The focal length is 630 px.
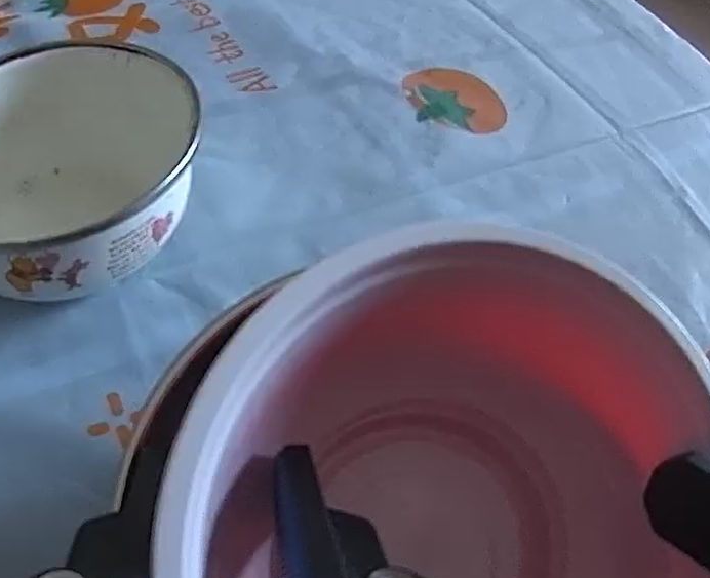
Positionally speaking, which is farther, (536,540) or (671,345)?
(536,540)

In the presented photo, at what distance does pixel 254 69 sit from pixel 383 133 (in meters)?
0.07

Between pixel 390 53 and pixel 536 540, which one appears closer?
pixel 536 540

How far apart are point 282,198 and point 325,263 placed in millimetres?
138

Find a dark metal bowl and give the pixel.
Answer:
[215, 344]

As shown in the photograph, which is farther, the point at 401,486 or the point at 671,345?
the point at 401,486

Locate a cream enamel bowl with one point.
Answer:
[48,182]

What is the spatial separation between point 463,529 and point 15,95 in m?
0.22

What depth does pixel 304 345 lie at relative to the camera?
0.11 m

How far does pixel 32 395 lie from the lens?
177mm

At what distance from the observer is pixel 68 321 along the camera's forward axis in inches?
7.65

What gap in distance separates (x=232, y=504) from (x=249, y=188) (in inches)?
6.28

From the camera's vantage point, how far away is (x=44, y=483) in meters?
0.16

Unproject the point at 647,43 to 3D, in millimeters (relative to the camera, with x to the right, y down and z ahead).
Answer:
(214, -168, 385)

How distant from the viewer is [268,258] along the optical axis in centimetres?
22.3

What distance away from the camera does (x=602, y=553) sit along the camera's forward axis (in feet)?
0.45

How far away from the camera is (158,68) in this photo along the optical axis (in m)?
0.21

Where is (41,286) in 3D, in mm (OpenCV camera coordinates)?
(-95, -1, 174)

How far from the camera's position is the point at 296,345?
0.348ft
